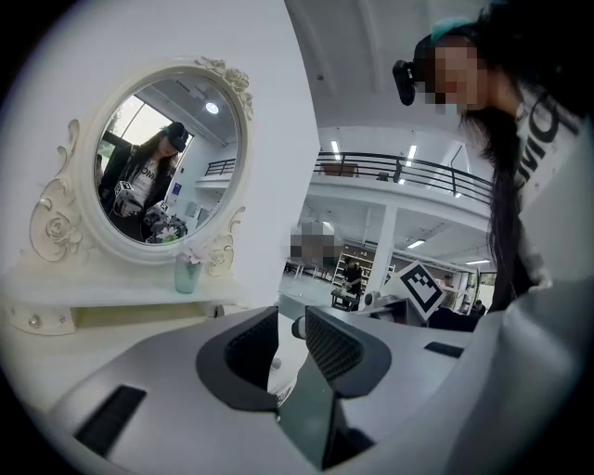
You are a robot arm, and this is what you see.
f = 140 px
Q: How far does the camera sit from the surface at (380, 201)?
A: About 97.7 in from the camera.
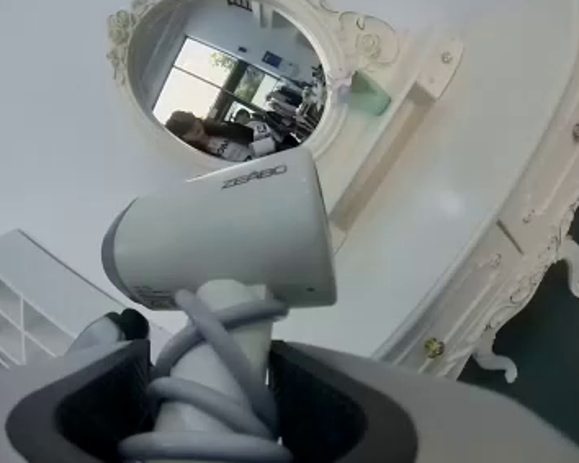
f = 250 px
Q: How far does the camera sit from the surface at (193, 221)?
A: About 3.9 in from the camera.
